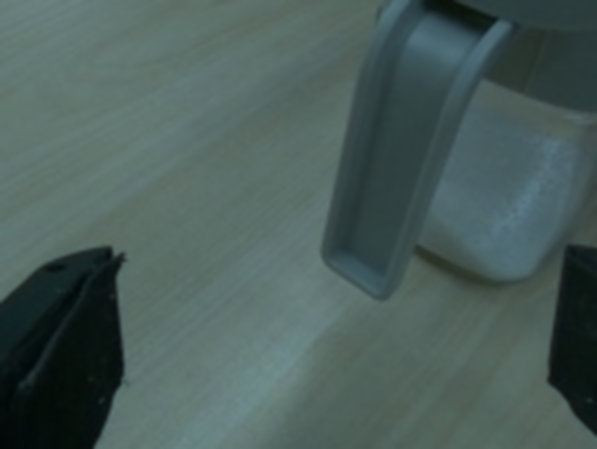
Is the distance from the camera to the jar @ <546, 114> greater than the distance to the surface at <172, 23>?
No

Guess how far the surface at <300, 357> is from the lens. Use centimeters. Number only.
16.7

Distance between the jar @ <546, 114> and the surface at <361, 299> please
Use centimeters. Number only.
7.3

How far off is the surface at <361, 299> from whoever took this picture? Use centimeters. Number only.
18.1

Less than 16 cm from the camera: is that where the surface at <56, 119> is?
No

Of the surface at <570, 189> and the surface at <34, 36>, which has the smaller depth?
surface at <570, 189>

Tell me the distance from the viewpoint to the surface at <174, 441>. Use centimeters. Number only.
14.9

